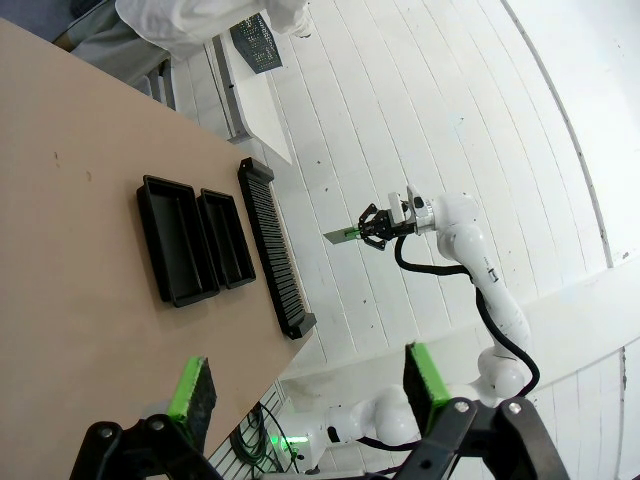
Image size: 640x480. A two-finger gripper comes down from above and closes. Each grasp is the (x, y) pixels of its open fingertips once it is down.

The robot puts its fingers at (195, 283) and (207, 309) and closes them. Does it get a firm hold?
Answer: Yes

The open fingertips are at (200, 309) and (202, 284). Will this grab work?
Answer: No

